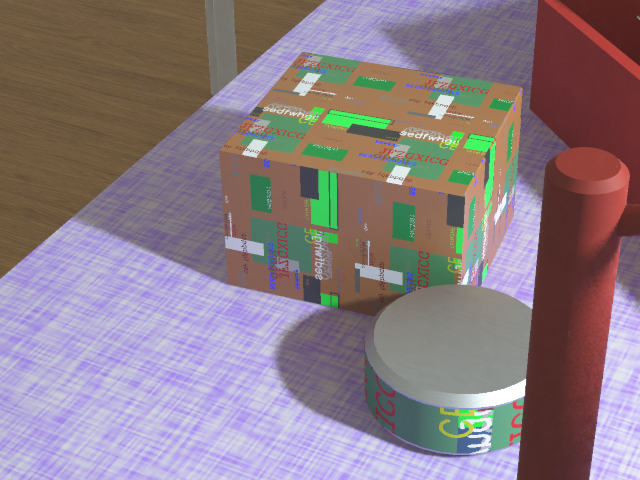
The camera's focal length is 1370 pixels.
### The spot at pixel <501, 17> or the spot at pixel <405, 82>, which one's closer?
spot at pixel <405, 82>

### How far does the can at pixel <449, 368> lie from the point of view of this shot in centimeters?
59

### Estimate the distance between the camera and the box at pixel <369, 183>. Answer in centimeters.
63

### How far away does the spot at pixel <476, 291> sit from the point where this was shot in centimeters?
63

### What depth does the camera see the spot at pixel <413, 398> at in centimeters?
58

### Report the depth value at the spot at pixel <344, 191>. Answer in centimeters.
64

